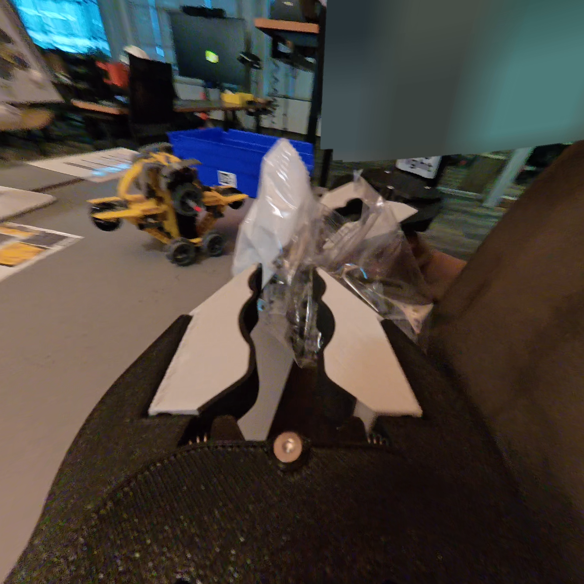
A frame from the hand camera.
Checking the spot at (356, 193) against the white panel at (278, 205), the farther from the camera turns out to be the spot at (356, 193).
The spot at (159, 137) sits 200.2 cm from the camera.
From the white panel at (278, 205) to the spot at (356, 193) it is 10.4 cm.
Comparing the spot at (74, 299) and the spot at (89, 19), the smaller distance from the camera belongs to the spot at (74, 299).
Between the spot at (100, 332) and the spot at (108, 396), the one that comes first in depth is the spot at (108, 396).
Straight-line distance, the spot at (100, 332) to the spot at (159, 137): 236.3 cm.
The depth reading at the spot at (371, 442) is 6.5 cm.
